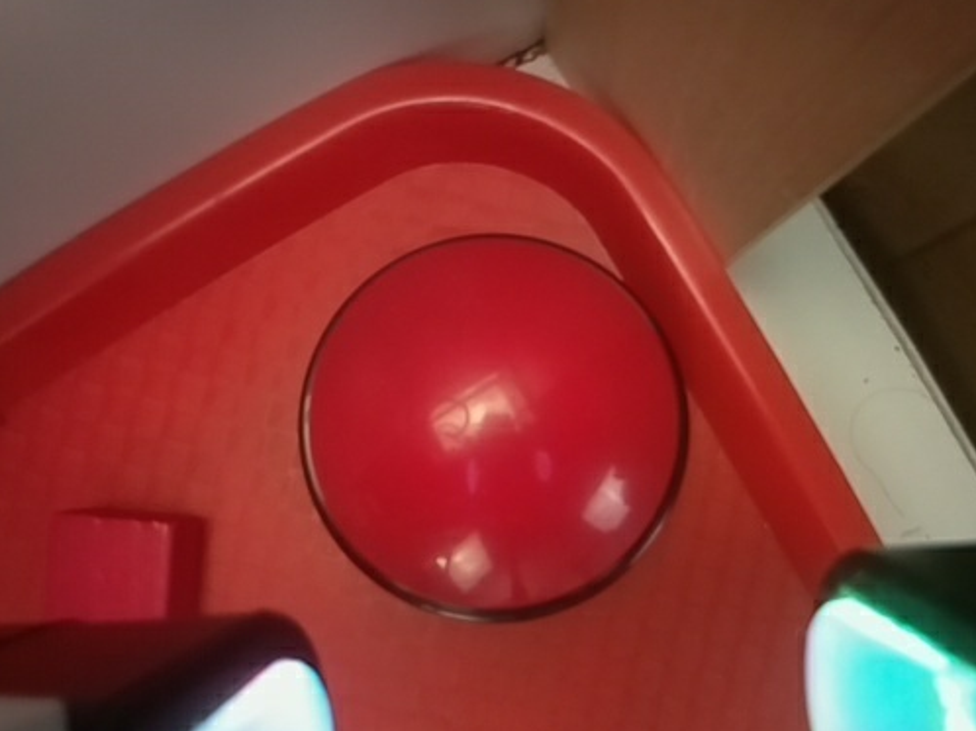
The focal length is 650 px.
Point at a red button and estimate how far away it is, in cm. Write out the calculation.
Position in the image: (494, 426)
Edge pixels: (302, 427), (684, 427)
Size in the image = 684 - 302 = 382 px
Real size ≈ 7.3 cm
Depth = focal length × real size / size in the image = 650 × 7.3 / 382 = 12.4 cm
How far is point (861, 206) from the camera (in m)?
0.18
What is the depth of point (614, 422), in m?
0.12
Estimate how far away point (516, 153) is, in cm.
15.2
